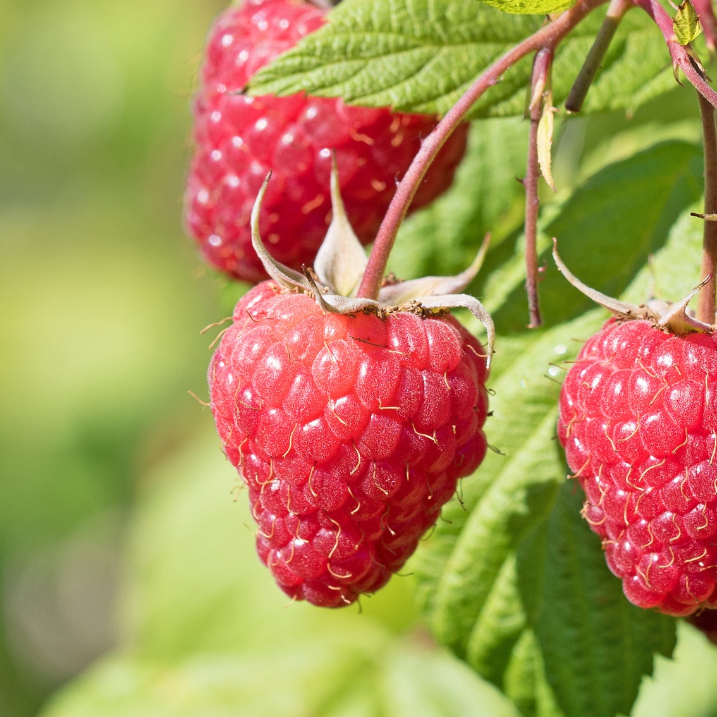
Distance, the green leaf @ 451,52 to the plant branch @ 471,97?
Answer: ~0.5cm
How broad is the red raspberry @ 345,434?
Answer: ~1.9cm
